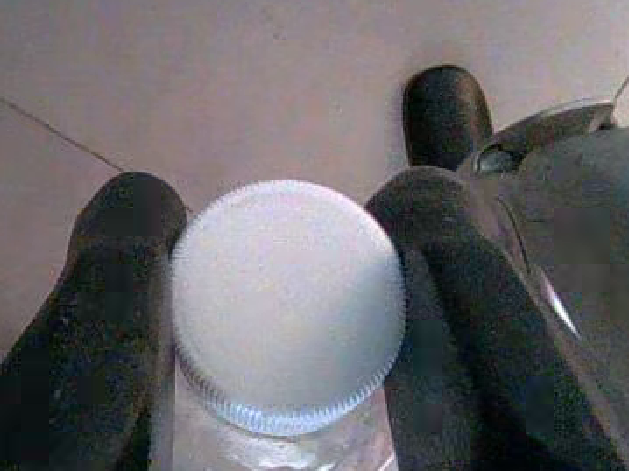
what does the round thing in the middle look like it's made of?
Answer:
it looks like it's made of plastic.
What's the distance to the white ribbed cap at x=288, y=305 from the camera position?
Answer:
81 mm
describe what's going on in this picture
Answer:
a round white lid with a ridged edge sits on top of a clear container, between two dark gripper fingers. behind it is a plain pale surface with a thin dark line on the left. on the right there's a dark grey shape and a dark rounded piece sticking up near it.
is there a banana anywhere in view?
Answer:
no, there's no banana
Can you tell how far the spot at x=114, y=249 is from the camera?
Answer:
78 mm
